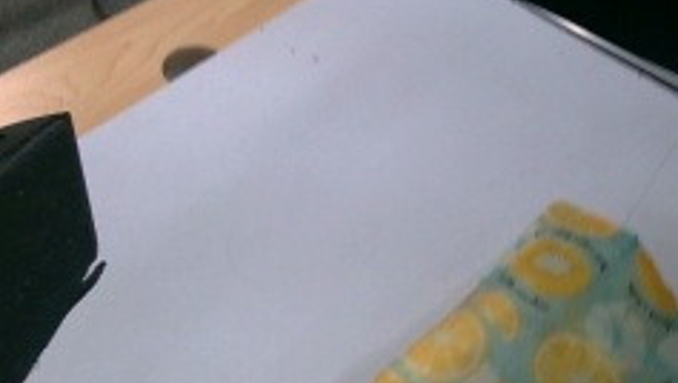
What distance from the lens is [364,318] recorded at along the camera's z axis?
0.344m

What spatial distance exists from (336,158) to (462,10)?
212mm

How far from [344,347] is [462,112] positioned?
208mm

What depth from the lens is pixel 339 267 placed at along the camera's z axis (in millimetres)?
362

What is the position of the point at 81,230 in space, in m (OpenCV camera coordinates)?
(-0.035, 0.005, 0.084)

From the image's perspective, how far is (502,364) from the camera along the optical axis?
315 mm

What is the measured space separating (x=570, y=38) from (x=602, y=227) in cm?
21.9

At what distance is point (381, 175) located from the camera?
408mm

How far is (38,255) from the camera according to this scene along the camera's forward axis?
76 millimetres

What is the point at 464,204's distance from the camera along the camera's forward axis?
40.3cm

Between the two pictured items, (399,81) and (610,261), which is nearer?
(610,261)

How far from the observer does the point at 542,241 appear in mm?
373

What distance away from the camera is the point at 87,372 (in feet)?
0.995

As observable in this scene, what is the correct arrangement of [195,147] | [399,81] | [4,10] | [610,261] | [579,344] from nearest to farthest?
[579,344] → [610,261] → [195,147] → [399,81] → [4,10]

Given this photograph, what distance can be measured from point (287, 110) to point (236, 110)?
3.5cm

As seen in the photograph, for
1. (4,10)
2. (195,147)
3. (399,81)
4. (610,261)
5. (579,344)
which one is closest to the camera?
(579,344)

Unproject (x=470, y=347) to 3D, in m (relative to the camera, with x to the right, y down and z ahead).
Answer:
(0.068, 0.080, 0.317)

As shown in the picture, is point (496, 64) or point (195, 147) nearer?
point (195, 147)

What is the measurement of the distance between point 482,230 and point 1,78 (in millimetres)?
345

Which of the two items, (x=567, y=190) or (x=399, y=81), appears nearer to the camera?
(x=567, y=190)

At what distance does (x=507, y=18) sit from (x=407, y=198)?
23.2cm

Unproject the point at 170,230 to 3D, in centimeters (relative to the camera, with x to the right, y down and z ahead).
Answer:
(-9.7, 2.2, 35.9)

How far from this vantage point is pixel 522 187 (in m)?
0.420
